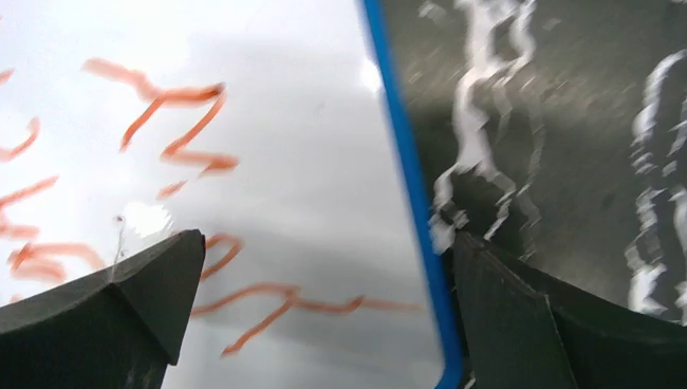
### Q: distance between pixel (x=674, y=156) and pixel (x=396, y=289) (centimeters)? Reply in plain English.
Pixel (x=674, y=156) and pixel (x=396, y=289) sit about 9.6cm from each other.

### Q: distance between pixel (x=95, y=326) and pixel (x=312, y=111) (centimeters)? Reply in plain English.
Pixel (x=95, y=326) and pixel (x=312, y=111) sit about 9.3cm from each other.

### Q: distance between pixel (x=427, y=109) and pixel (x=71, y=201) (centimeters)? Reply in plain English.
Pixel (x=427, y=109) and pixel (x=71, y=201) sit about 13.7cm from each other.

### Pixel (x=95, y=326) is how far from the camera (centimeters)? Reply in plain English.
From the viewpoint of this photo, pixel (x=95, y=326) is 8.6cm away.

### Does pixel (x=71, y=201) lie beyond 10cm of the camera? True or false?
True

